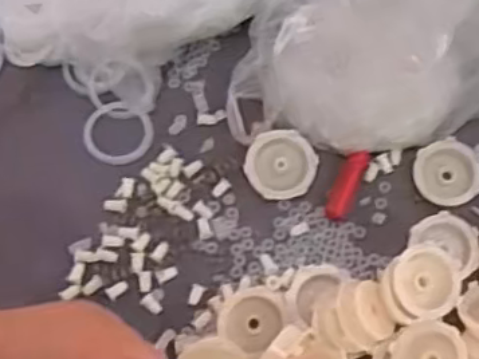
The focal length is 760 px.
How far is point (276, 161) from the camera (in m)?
0.60
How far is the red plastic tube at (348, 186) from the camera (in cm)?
61.1
